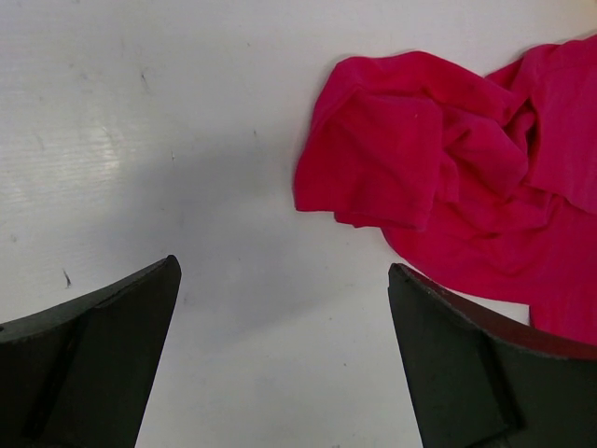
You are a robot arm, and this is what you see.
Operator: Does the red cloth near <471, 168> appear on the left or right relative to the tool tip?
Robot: Hmm, right.
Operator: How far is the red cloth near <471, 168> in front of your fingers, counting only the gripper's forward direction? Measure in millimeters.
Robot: That'd be 179 millimeters.
